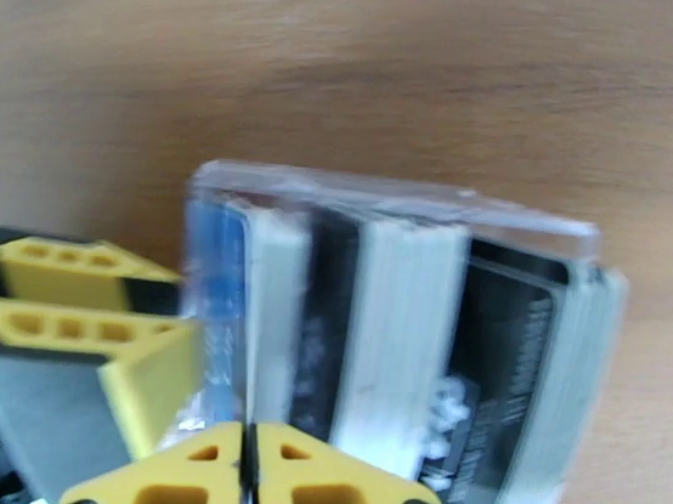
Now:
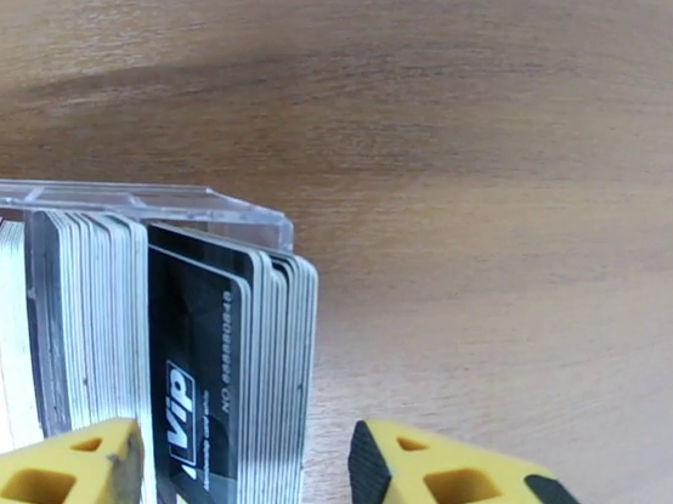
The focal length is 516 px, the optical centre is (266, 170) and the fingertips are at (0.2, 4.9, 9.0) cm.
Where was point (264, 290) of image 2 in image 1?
[580, 303]
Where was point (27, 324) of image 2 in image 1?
[292, 322]
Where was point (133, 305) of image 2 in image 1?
[434, 310]
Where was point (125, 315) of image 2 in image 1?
[424, 320]
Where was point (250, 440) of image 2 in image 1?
[531, 452]
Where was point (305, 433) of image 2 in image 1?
[572, 446]
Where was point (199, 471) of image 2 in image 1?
[455, 481]
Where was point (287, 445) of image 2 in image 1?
[556, 458]
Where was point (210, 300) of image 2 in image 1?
[513, 309]
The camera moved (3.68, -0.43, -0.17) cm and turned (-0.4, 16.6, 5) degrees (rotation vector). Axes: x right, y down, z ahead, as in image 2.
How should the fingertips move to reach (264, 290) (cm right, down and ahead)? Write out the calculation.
Match in image 1: (580, 303)
Lens distortion: too large to triangulate
Depth ≈ 9.9 cm
Right of the camera = (x - centre x) · depth / focal length = (264 - 266) · 9.9 / 516 = 0.0 cm
Down from the camera = (y - centre y) · depth / focal length = (290 - 170) · 9.9 / 516 = 2.3 cm
From the fingertips = (right, down, depth) - fingertips = (0.0, 2.3, 9.9) - (0.2, 4.9, 9.0) = (-0.2, -2.6, 0.9) cm
Is that point where the fingertips would close? no
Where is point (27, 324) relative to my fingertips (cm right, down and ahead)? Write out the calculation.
Match in image 1: (292, 322)
Lens distortion: too large to triangulate
Depth ≈ 12.0 cm
Right of the camera ≈ -6.3 cm
Down from the camera ≈ 4.1 cm
From the fingertips = (right, down, depth) - fingertips = (-6.3, 4.1, 12.0) - (0.2, 4.9, 9.0) = (-6.5, -0.8, 3.0) cm
Is that point where the fingertips would close? no
